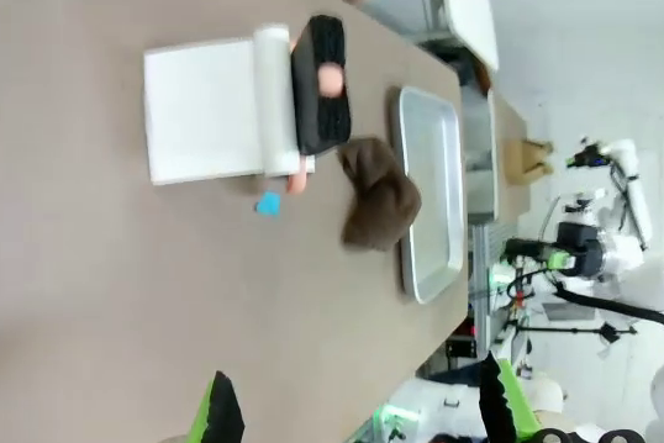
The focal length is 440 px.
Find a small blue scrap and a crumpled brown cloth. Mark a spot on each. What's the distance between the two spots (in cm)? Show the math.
Small blue scrap: pixel (268, 204), depth ≈ 42.1 cm
Crumpled brown cloth: pixel (378, 198), depth ≈ 56.1 cm
Offset across the image ≈ 11.8 cm
Depth offset = 56.1 − 42.1 = 14.0 cm
Distance = √(offset across the image² + depth offset²) = √(11.8² + 14.0²) = 18.3 cm
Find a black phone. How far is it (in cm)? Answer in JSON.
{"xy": [319, 83], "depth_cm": 24.7}
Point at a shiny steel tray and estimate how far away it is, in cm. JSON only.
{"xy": [432, 191], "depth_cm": 83.4}
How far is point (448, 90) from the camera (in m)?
0.926
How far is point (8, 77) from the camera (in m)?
0.197
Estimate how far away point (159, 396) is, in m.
0.312
